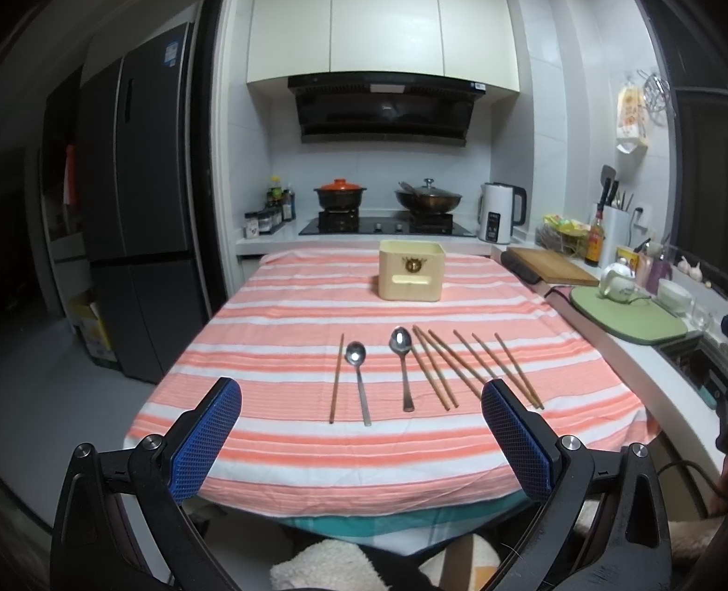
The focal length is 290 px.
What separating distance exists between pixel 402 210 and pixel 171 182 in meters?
1.21

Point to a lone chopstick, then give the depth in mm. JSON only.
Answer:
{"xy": [336, 378], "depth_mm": 449}

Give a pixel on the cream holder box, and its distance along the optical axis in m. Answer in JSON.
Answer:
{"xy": [411, 268], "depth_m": 0.684}

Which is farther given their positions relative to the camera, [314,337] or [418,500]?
[314,337]

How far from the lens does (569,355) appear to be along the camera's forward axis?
0.47 m

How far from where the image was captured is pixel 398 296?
0.72m

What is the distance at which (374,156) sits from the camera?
145.8 centimetres

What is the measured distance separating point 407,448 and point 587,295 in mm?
605

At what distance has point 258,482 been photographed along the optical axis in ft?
0.89

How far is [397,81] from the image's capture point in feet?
3.23

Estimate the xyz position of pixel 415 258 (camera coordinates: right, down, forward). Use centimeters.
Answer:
(12.2, -8.8, 67.2)

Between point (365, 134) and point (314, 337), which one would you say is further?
point (365, 134)

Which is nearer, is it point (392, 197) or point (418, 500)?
point (418, 500)

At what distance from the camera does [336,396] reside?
0.41 meters

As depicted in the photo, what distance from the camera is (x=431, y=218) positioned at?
127.9cm

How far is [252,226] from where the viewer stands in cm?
109.8

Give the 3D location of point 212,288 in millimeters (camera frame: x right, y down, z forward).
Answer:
(-626, -32, 1070)

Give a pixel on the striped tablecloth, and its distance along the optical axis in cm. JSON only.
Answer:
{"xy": [279, 316], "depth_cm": 63.6}

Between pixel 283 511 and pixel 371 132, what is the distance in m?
1.54

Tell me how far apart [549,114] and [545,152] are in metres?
0.20
